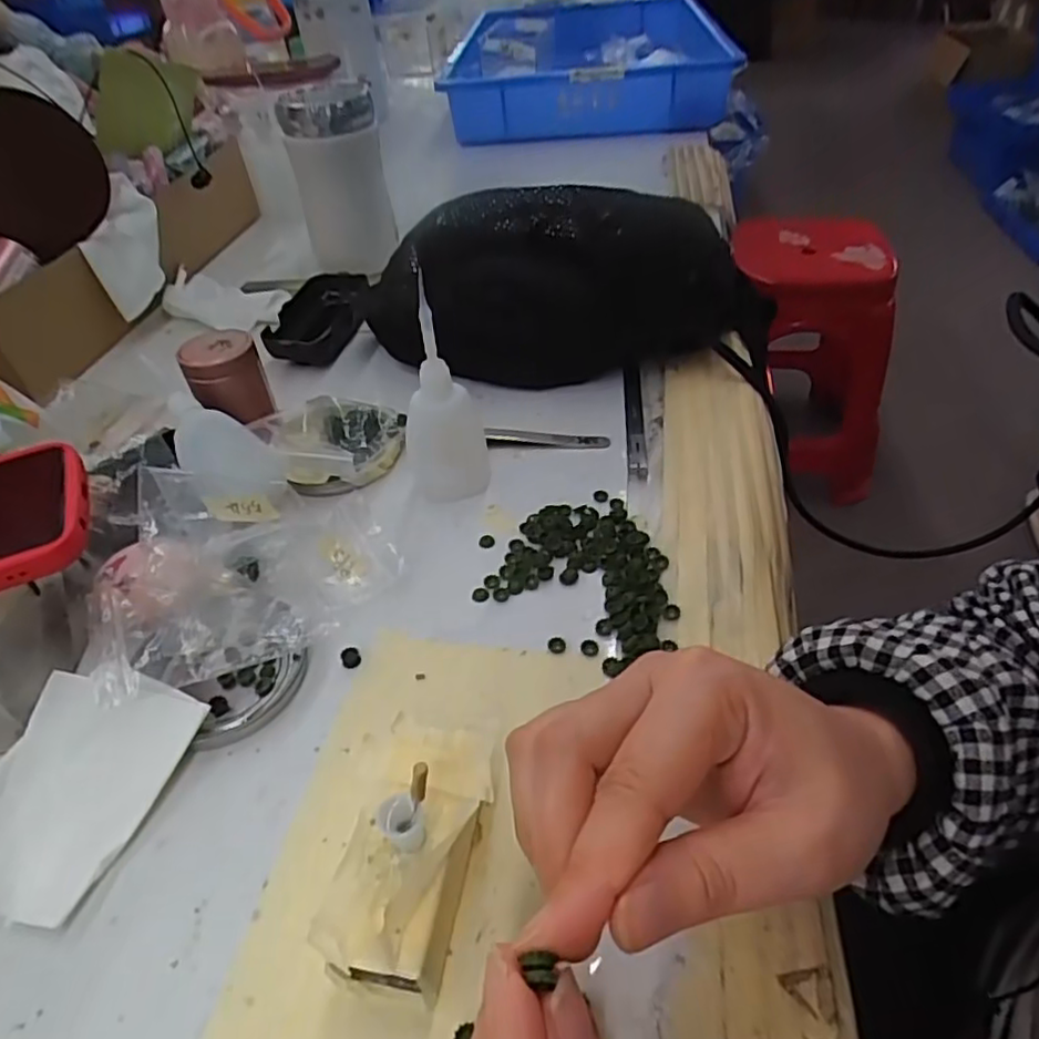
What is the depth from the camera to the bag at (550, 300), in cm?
47.8
